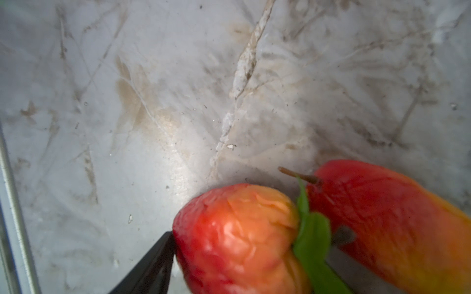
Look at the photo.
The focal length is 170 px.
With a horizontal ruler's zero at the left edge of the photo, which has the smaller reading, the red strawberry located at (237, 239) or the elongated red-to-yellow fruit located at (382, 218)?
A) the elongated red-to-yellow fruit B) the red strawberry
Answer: B)
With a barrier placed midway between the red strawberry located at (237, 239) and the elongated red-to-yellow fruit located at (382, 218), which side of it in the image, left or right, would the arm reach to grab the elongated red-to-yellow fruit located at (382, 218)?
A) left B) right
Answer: B)
